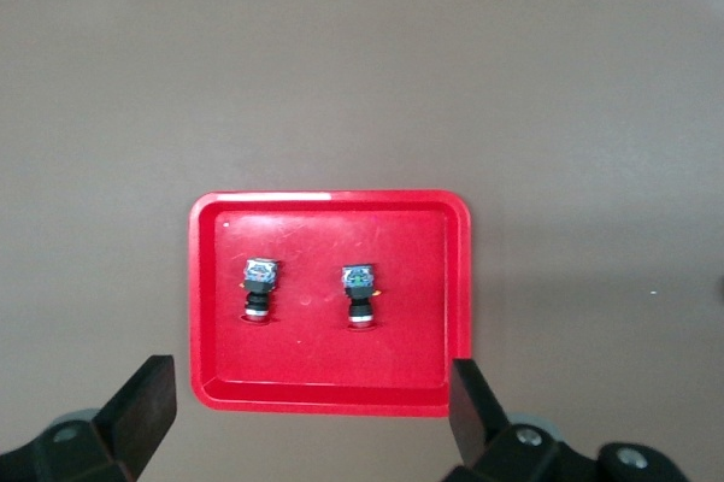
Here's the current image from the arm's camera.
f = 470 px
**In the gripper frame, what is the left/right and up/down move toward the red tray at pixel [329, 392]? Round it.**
Left: 0.01 m, down: 0.20 m.

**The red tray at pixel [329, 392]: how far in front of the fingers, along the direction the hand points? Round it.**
Approx. 0.39 m.

